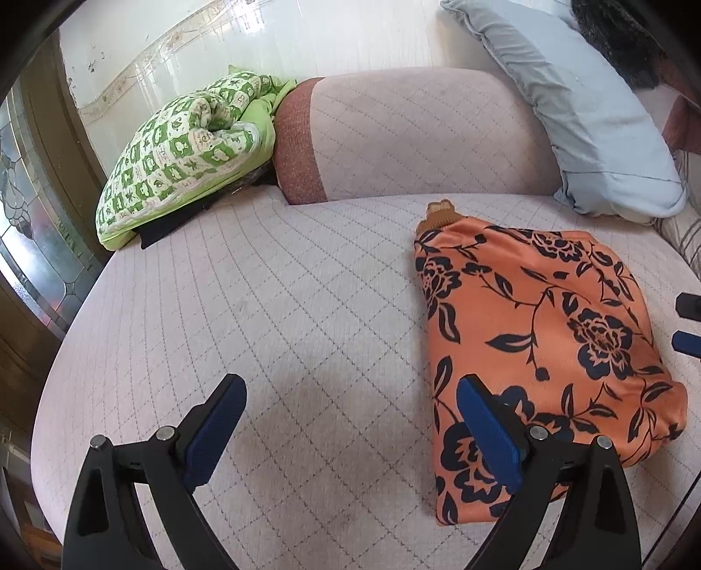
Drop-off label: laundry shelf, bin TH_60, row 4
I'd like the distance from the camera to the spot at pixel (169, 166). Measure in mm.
Seen from the camera, the spot at pixel (169, 166) lies at a depth of 318 millimetres.
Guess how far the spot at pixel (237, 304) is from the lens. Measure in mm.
The spot at pixel (237, 304) has a depth from the camera of 300 millimetres.
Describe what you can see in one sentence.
A piece of orange cloth with a dark flower pattern lies on a pale quilted bed, with a green-and-white bundle, a bolster and a light blue pillow at the back and dark gripper fingers in the foreground.
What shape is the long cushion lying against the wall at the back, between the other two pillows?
It is a long, rounded cylinder.
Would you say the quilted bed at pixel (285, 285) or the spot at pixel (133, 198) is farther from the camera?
Of the quilted bed at pixel (285, 285) and the spot at pixel (133, 198), the one with the larger depth is the spot at pixel (133, 198).
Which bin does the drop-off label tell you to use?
Bin TH_60
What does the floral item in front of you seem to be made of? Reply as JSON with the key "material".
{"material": "fabric"}
